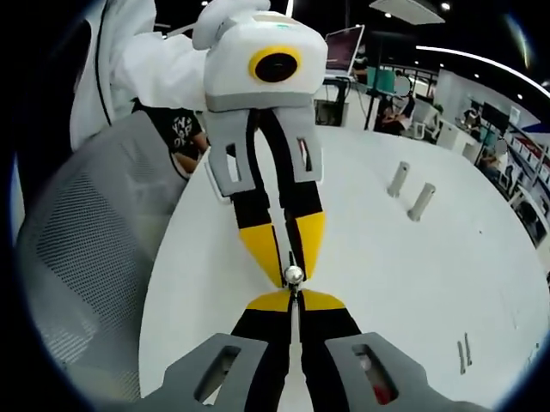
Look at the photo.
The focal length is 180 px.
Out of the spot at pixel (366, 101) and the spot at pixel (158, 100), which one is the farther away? The spot at pixel (366, 101)
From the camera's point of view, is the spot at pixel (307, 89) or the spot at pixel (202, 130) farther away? The spot at pixel (202, 130)
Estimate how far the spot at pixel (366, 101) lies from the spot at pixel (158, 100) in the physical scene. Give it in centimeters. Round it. 217 cm
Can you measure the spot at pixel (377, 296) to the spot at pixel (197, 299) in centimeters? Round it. 19 cm
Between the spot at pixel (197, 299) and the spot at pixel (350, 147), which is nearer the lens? The spot at pixel (197, 299)
